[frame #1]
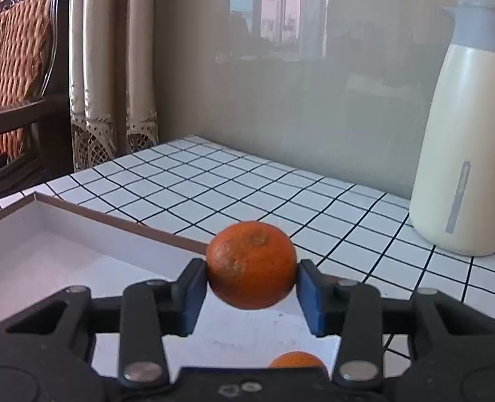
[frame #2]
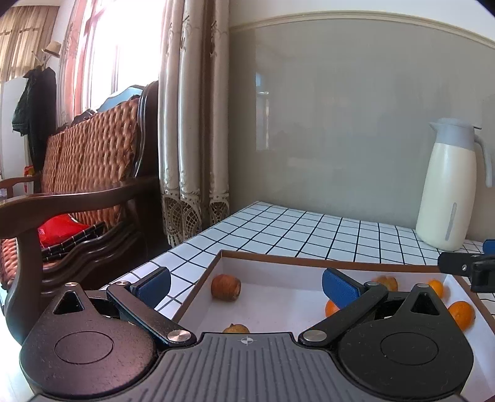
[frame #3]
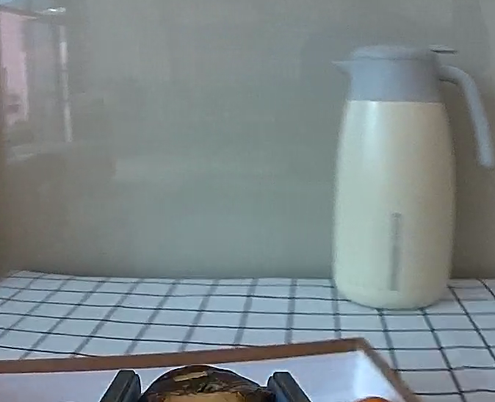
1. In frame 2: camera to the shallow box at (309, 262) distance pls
10 inches
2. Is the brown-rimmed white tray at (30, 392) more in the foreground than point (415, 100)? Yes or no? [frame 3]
yes
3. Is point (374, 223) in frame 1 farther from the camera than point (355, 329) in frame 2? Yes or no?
yes
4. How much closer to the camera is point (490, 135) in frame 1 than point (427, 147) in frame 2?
5 inches
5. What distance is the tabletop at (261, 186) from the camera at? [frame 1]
19 inches
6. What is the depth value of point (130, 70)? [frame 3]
26 inches
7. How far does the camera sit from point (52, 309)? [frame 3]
22 inches
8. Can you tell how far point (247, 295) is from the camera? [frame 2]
10 inches
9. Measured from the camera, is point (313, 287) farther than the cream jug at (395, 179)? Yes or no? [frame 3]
yes
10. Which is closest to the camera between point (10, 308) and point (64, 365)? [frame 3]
point (64, 365)
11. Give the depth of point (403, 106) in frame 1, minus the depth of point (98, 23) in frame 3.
-8 inches
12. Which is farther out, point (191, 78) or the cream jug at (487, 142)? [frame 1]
point (191, 78)
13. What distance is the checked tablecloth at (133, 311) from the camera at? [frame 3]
22 inches
